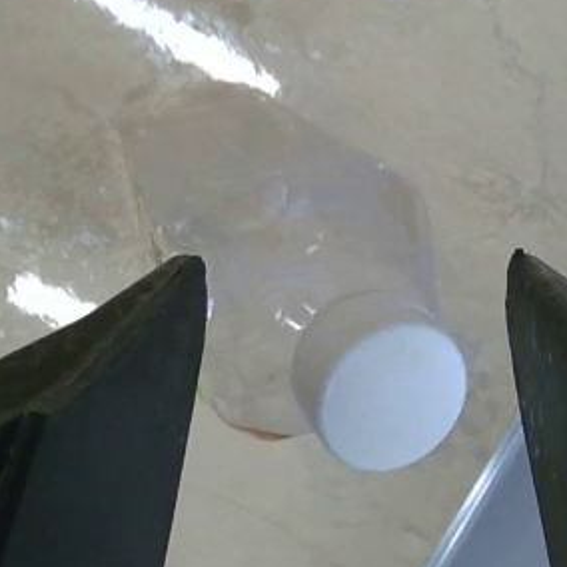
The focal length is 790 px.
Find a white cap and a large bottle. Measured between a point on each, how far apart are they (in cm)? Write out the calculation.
White cap: at (378, 372), depth ≈ 18.2 cm
Large bottle: at (330, 346), depth ≈ 18.3 cm
Difference across the image ≈ 1.3 cm
Depth difference = 18.3 − 18.2 = 0.1 cm
Straight-line distance = √(difference across the image² + depth difference²) = √(1.3² + 0.1²) = 1.3 cm
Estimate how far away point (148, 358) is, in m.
0.110
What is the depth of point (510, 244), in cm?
47.1
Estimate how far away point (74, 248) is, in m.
0.377
